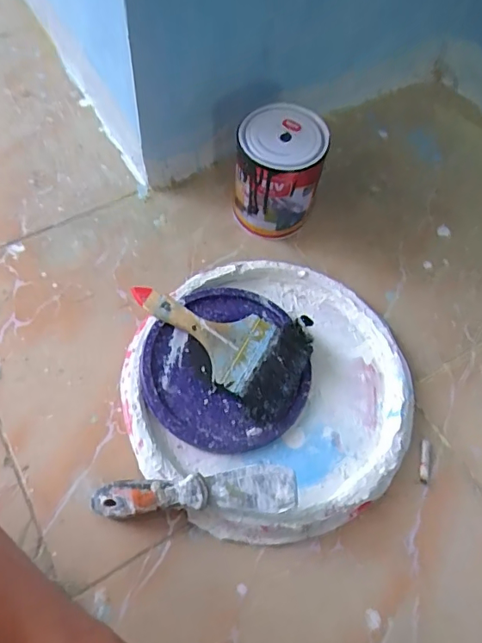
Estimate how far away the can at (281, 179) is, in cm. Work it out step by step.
Edges: (281, 103), (281, 237)
True size ≈ 16.7 cm
Size in pixels = 237 − 103 = 134 px
Focal length ≈ 510 px
Distance from the camera = focal length × true size ÷ size in pixels = 510 × 16.7 ÷ 134 = 63.6 cm
